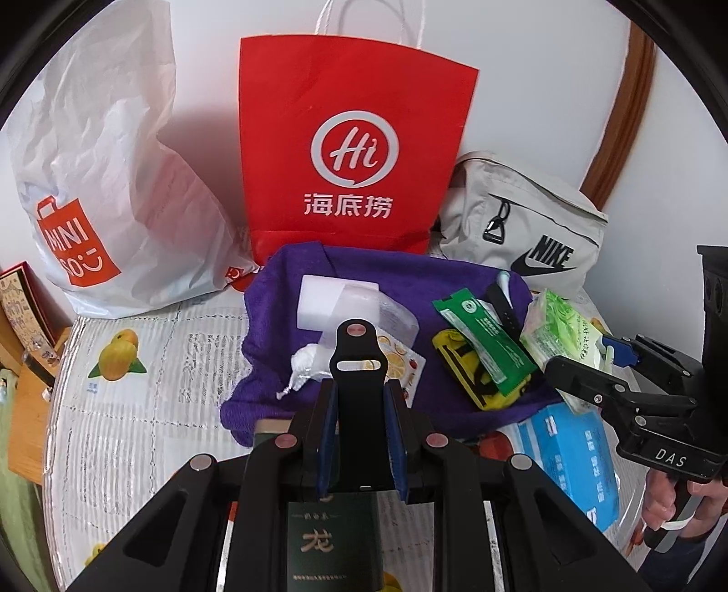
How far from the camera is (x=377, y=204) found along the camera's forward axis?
0.292m

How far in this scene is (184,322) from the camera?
0.268 metres

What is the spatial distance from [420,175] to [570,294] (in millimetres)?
367

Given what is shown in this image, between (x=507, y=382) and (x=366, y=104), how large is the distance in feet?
0.964

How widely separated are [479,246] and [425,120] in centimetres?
19.5

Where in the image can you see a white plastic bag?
[99,182]

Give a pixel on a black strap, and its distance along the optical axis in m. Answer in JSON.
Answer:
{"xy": [501, 306], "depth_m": 0.293}

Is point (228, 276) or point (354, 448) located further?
point (228, 276)

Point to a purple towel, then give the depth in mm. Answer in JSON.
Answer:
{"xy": [281, 292], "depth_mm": 281}

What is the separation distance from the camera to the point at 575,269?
36.6 centimetres

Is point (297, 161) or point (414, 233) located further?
point (414, 233)

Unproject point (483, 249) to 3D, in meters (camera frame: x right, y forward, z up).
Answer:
(0.174, 0.356, 0.093)

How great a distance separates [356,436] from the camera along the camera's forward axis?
0.113 m

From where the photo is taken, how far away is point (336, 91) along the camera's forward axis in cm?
18.8

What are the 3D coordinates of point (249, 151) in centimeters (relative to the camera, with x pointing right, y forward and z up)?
(-10.7, 22.4, 16.1)

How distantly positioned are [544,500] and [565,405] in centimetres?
22.5

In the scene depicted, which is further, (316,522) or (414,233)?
(414,233)

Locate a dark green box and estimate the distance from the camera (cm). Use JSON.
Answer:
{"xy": [332, 538], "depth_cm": 12.5}

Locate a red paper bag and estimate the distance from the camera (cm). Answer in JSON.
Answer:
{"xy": [355, 150], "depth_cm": 23.8}

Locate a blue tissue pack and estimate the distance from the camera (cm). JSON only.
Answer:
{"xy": [569, 446], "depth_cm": 18.3}

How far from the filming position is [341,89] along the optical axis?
18.7 cm

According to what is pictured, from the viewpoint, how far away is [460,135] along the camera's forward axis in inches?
9.25

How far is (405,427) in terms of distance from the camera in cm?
8.6
